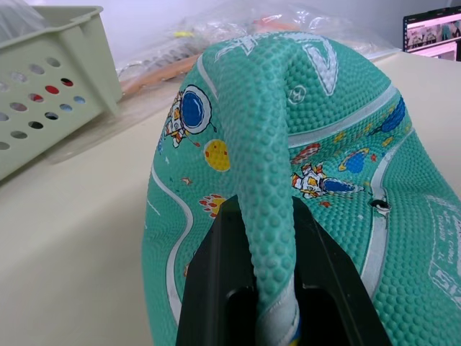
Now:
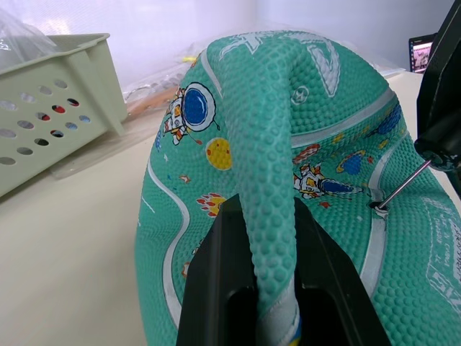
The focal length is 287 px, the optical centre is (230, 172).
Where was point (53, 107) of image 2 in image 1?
[46, 87]
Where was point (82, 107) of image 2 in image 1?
[76, 87]
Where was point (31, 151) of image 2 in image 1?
[25, 135]
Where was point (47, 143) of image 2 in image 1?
[41, 125]
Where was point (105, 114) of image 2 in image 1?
[100, 94]
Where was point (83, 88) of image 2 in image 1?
[78, 67]
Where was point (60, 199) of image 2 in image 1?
[59, 184]
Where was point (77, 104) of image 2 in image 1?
[71, 84]
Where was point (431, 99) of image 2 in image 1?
moved
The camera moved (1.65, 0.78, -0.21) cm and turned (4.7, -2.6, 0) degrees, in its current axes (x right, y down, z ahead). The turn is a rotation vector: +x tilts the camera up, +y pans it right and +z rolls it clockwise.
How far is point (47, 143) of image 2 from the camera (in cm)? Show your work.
In image 1: (41, 125)
Lens distortion: small
Without the rotation = (41, 125) rotated by (-4.7, 2.6, 0) degrees = (61, 150)
Shift in x = 61 - 47 = 14 px
Pixels from centre = 61 - 230 = -169 px
Depth = (focal length * move right - pixels from centre * move ahead) / shift = (287 * 1.65 - (-169) * (-0.21)) / 14 = (473.55 - 35.49) / 14 = 438.06 / 14 = 31.3 cm
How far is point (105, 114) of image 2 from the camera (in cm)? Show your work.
In image 1: (100, 94)
Lens distortion: small
Without the rotation = (100, 94) rotated by (-4.7, 2.6, 0) degrees = (118, 120)
Shift in x = 118 - 105 = 13 px
Pixels from centre = 118 - 230 = -112 px
Depth = (focal length * move right - pixels from centre * move ahead) / shift = (287 * 1.65 - (-112) * (-0.21)) / 13 = (473.55 - 23.52) / 13 = 450.03 / 13 = 34.6 cm
